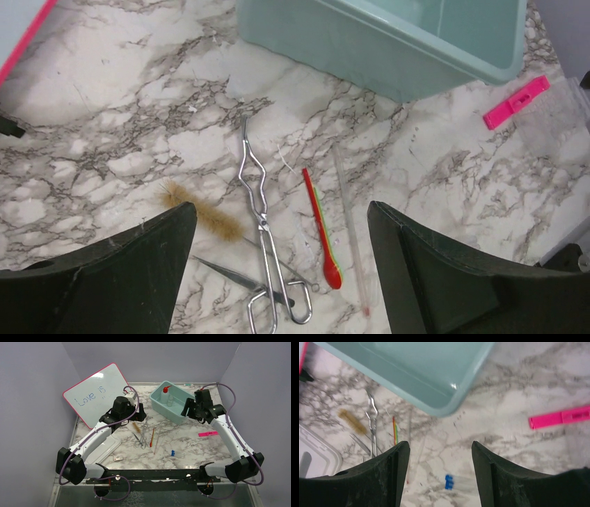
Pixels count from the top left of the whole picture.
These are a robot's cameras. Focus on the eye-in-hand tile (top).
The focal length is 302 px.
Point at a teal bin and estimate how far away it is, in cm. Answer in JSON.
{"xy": [389, 62], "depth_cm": 30.2}
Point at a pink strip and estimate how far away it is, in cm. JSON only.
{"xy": [515, 102], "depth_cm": 48.0}
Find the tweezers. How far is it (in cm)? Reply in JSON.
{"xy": [230, 276], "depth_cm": 30.8}
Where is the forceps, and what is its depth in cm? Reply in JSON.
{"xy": [260, 215], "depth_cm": 33.1}
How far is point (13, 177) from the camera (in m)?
0.266
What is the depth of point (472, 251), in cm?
8.7
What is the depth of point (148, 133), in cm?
30.7
